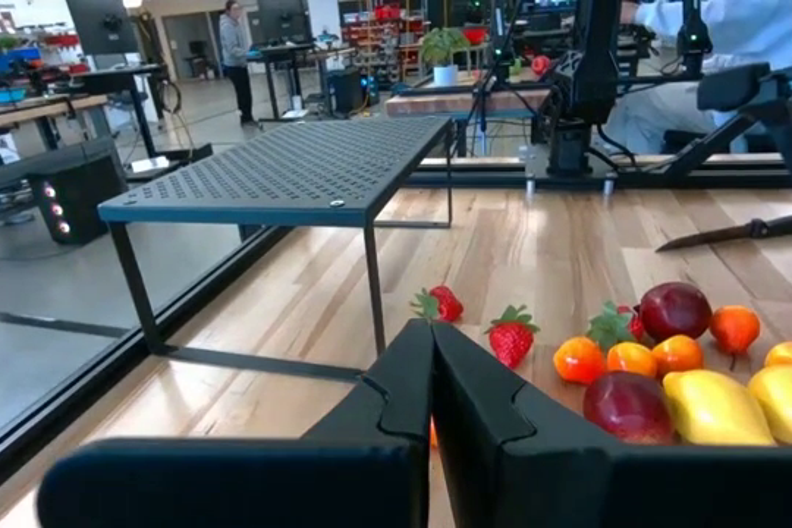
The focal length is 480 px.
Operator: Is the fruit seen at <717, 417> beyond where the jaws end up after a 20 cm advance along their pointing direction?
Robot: no
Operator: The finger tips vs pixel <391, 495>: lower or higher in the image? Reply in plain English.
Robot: The finger tips are higher in the image.
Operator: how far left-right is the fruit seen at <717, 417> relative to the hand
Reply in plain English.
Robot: The lateral offset of the fruit seen at <717, 417> from the gripper fingertips is 17.5 cm right.
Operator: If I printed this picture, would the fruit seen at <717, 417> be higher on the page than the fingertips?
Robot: No.
